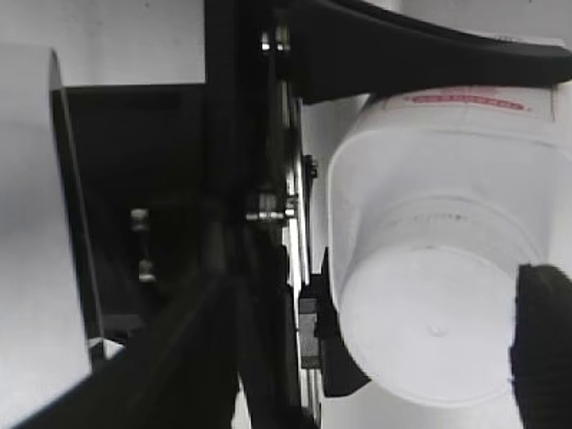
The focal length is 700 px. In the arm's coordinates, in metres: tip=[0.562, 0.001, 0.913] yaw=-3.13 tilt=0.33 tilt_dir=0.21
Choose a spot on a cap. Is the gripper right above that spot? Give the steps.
Cap: at (430, 320)
Where the gripper would land: (388, 296)
Error right in the picture ≈ 0.008 m
Error up in the picture ≈ -0.004 m
Picture right, in the arm's axes = (cos(yaw), sin(yaw)) = (cos(-3.13), sin(-3.13)) = (-1.000, -0.012)
Picture up, in the arm's axes = (-sin(yaw), cos(yaw)) = (0.012, -1.000)
Move = error right × picture right + error up × picture up = 0.008 × (-1.000, -0.012) + (-0.004) × (0.012, -1.000) = (-0.008, 0.004) m
Target = tip + move = (0.562, 0.001) + (-0.008, 0.004) = (0.554, 0.005) m
Distance to move = √((-0.008)² + 0.004²) = 0.009 m
Lined up (within 0.02 m)? 0.009 < 0.02, so yes
